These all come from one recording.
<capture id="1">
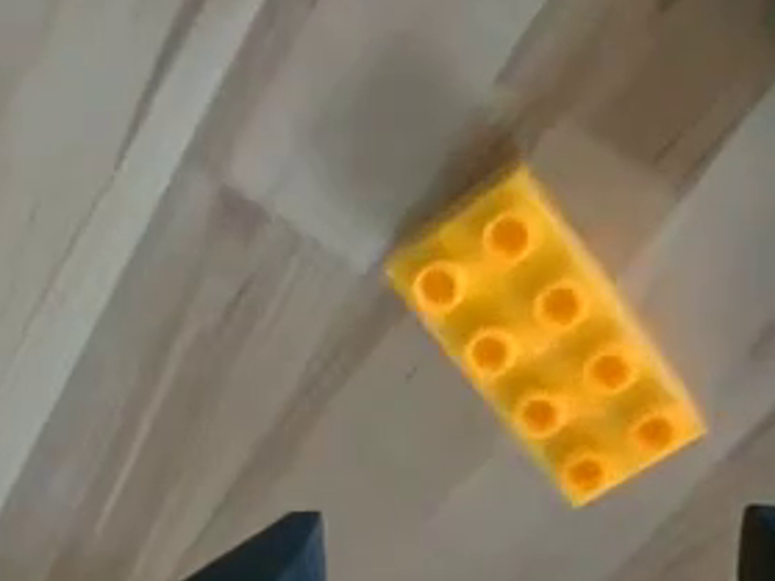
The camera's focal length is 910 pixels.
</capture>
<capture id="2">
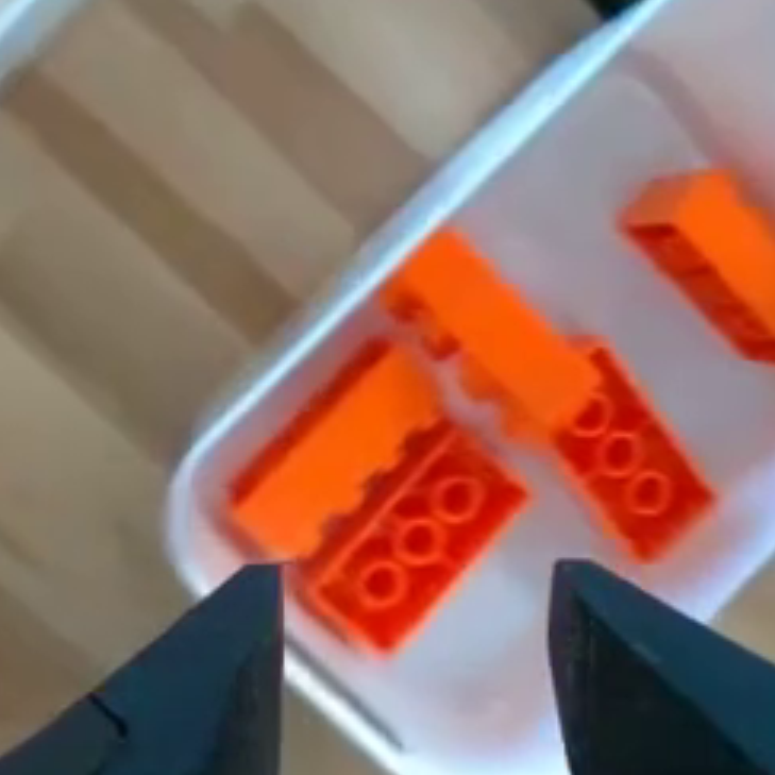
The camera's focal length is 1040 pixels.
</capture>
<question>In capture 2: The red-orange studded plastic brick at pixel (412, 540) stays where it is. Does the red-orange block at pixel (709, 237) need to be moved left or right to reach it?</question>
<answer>Left</answer>
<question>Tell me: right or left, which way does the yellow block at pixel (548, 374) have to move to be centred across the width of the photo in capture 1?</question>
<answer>Left</answer>
